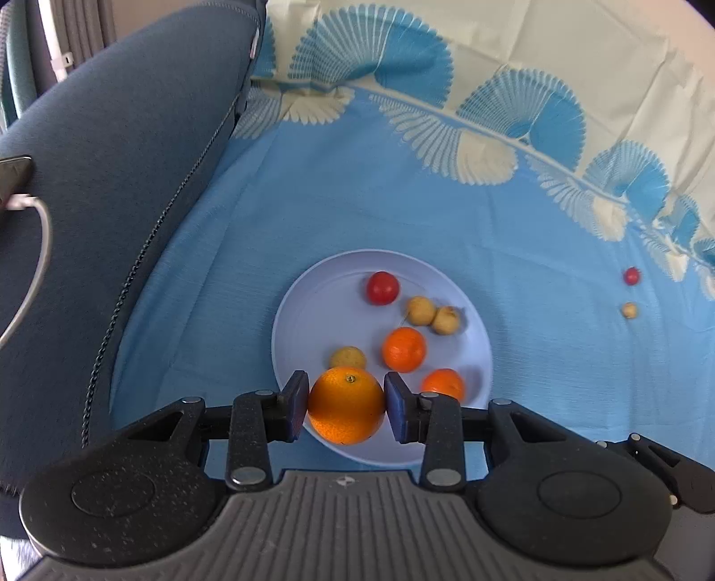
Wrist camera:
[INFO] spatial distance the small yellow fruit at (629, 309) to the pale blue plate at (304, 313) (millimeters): 475
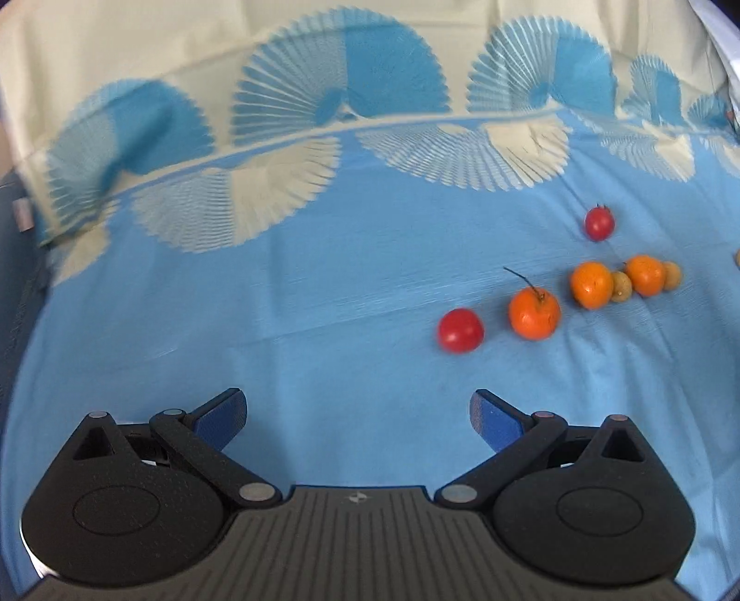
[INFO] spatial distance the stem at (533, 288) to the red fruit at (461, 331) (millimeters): 61
